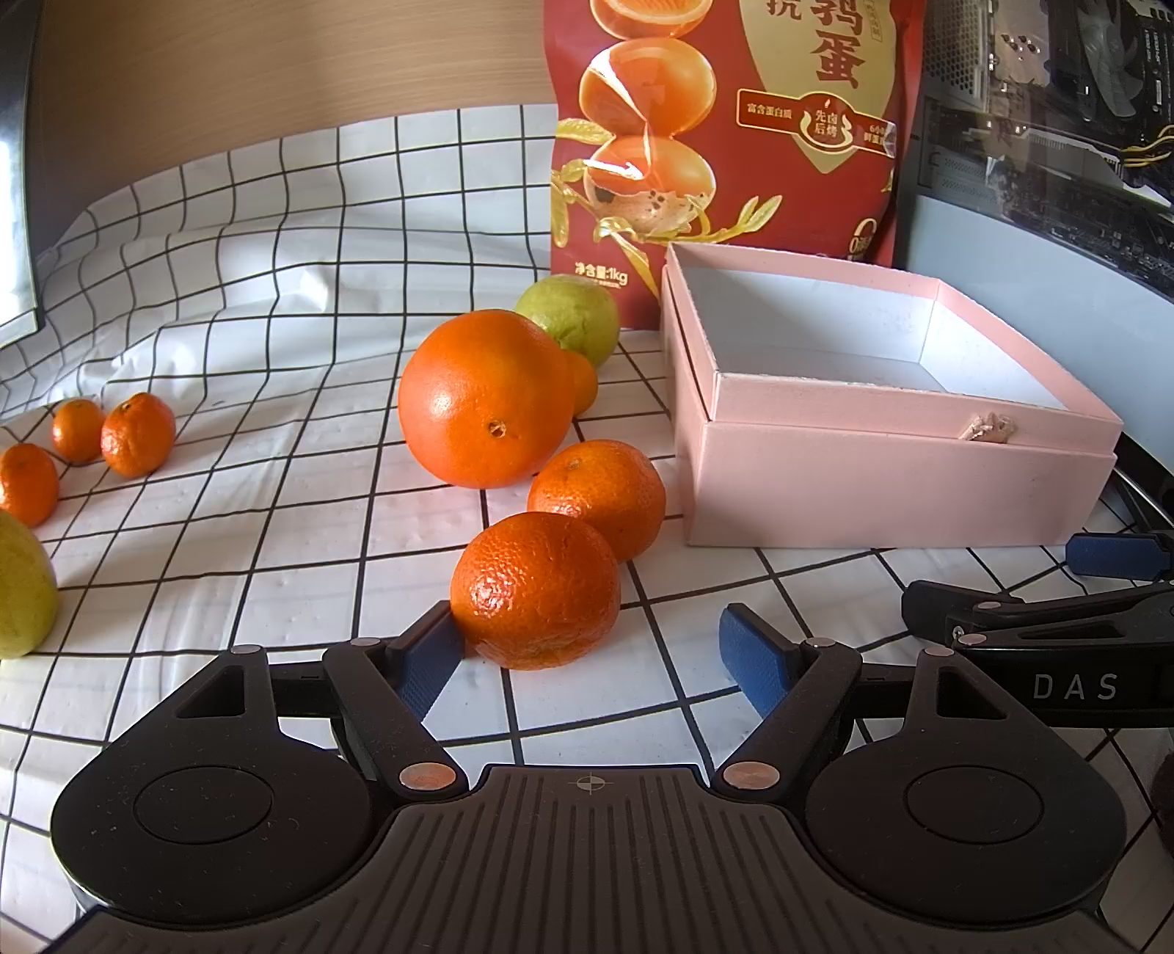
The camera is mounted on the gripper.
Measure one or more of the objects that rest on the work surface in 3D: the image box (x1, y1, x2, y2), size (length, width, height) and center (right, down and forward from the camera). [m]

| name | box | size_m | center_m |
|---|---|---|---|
| large orange fruit | [450, 512, 620, 669] | [0.041, 0.024, 0.044] | [-0.013, 0.036, 0.140] |

